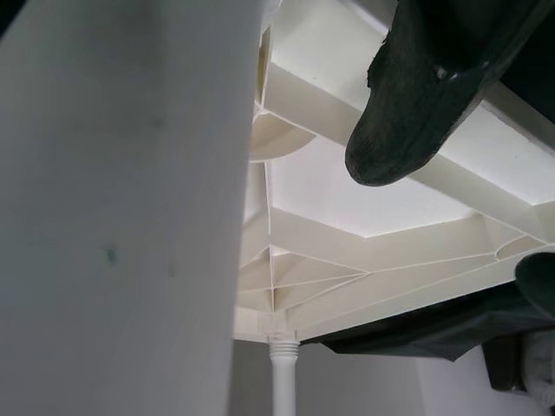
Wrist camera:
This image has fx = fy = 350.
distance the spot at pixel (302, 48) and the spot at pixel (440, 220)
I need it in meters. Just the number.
0.184
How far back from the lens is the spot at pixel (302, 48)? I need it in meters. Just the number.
0.138
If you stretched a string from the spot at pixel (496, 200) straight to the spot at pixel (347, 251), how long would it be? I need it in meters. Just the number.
0.110
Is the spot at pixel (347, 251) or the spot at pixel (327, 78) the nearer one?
spot at pixel (327, 78)
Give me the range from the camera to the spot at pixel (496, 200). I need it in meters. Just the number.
0.211
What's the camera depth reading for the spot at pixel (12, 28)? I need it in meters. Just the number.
0.062
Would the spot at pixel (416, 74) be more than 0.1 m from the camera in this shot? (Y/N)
N
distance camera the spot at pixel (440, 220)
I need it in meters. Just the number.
0.265
